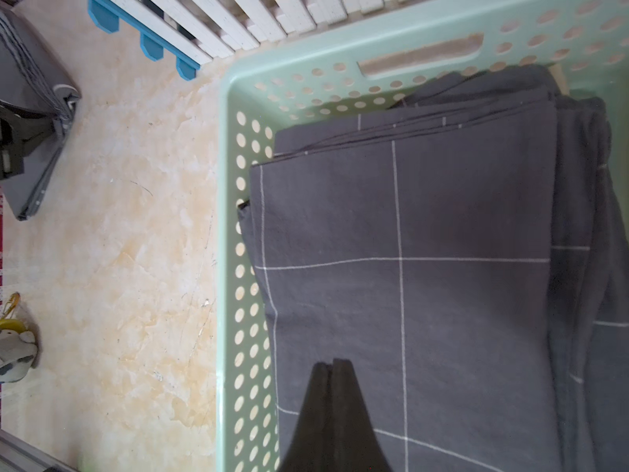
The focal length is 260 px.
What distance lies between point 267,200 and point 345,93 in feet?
0.283

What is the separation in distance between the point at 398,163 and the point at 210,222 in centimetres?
22.2

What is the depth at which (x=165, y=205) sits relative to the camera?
32.6 cm

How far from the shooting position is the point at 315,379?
0.082 meters

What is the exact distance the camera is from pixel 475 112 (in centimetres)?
13.1

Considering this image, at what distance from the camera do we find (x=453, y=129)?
13.4 cm

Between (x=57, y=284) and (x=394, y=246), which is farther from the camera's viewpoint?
(x=57, y=284)

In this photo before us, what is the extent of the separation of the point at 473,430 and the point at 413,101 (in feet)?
0.565

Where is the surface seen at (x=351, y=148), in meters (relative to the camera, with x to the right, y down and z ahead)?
(0.022, -0.047, 0.152)

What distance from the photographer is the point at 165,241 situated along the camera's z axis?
32.5 cm

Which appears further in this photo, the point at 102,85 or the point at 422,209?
the point at 102,85

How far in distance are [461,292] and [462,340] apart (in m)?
0.023

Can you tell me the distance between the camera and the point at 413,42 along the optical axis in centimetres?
13.1

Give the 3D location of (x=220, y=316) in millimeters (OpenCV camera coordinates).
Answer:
(-62, 49, 179)

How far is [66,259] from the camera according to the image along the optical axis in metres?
0.417

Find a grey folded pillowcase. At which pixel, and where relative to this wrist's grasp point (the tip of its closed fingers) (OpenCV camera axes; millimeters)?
[27, 93], offset (-427, -245, 312)

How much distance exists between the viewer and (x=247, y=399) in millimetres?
198

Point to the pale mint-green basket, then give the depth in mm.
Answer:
[227,163], 177 mm

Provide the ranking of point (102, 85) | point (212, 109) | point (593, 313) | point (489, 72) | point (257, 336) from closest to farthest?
point (593, 313) < point (489, 72) < point (257, 336) < point (212, 109) < point (102, 85)
